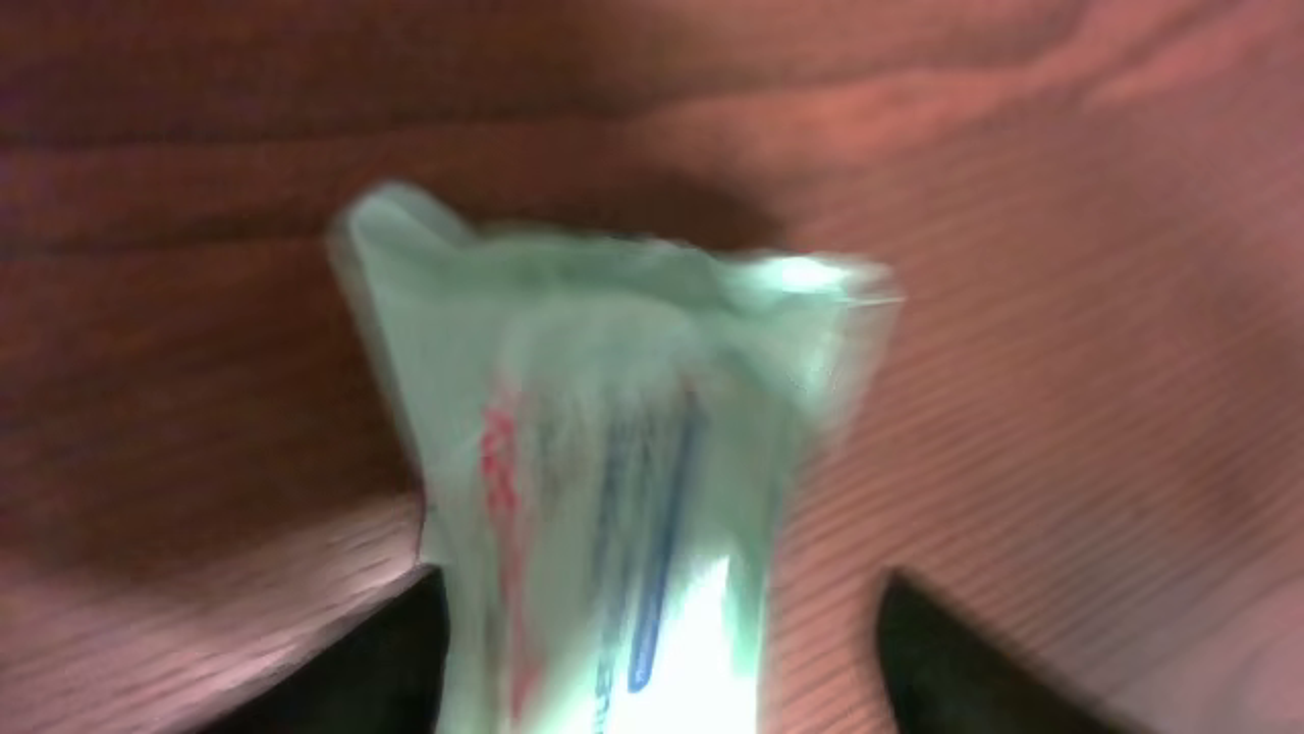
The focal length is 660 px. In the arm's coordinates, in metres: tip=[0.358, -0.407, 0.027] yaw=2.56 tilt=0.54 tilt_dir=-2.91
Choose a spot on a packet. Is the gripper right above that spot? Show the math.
Packet: pixel (610, 408)
Spot straight below the gripper: (598, 546)
Error right in the image ≈ 0.002 m
Error up in the image ≈ 0.025 m
Image right, in the arm's axes = (cos(yaw), sin(yaw)) = (cos(2.56), sin(2.56)) = (-0.836, 0.549)
Image up, in the arm's axes = (-sin(yaw), cos(yaw)) = (-0.549, -0.836)
Move = error right × image right + error up × image up = 0.002 × (-0.836, 0.549) + 0.025 × (-0.549, -0.836) = (-0.015, -0.020) m
Goal = tip + move = (0.358, -0.407) + (-0.015, -0.020) = (0.343, -0.427) m
Distance to move = √((-0.015)² + (-0.020)²) = 0.025 m
Lined up (within 0.02 m)? 0.025 ≥ 0.02, so no
